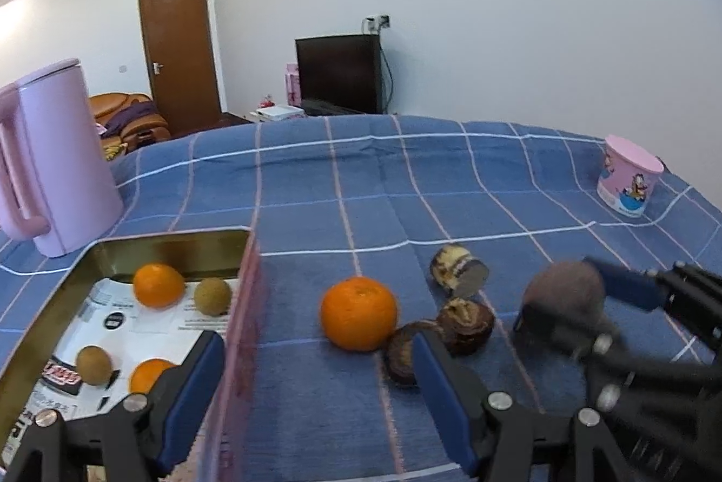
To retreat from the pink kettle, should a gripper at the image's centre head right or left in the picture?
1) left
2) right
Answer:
2
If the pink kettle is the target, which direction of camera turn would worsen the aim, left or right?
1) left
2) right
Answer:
2
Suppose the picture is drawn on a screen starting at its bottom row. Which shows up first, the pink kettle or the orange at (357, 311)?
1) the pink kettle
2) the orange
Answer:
2
